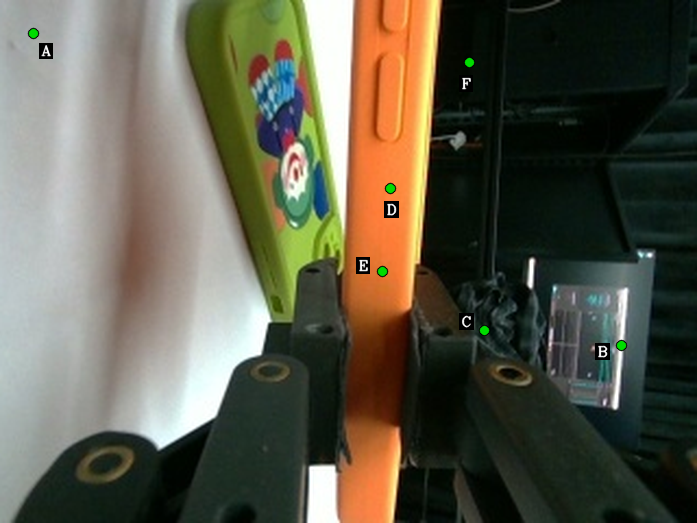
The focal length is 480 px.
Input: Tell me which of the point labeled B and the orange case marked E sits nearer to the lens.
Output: the orange case marked E
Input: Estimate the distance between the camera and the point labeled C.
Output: 103.1 cm
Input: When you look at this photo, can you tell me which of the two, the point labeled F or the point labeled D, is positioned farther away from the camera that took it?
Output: the point labeled F
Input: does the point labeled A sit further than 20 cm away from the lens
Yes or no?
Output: no
